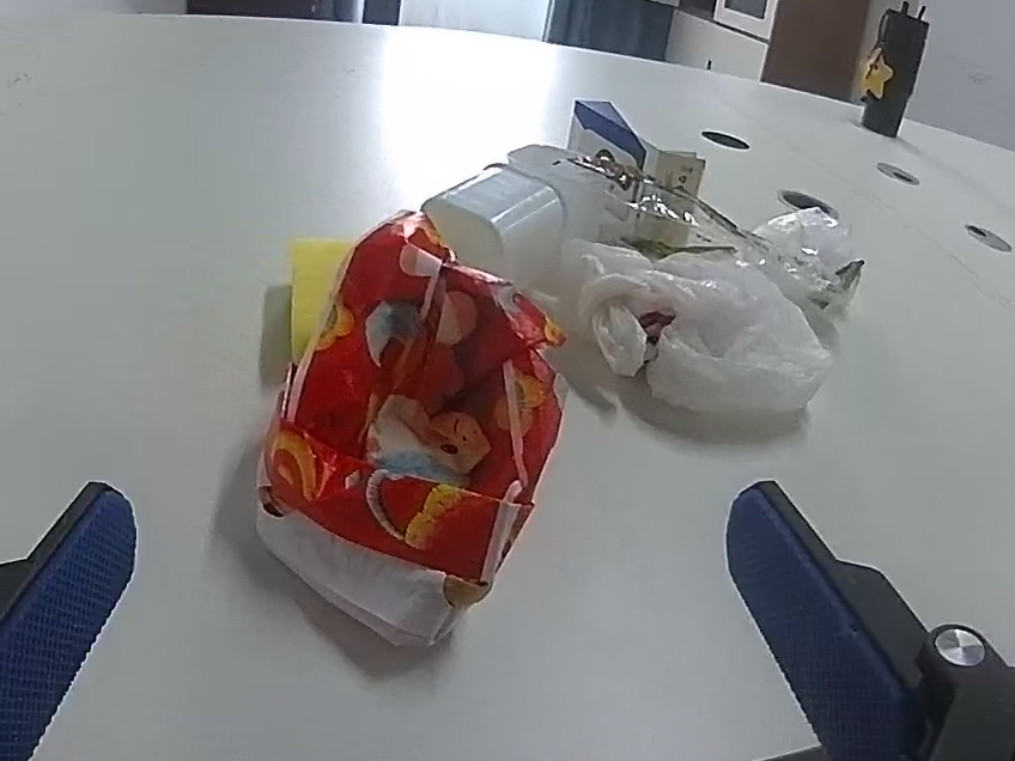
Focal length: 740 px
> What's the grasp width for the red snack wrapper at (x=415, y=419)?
A grasp on the red snack wrapper at (x=415, y=419) requires a jaw opening of about 0.079m.
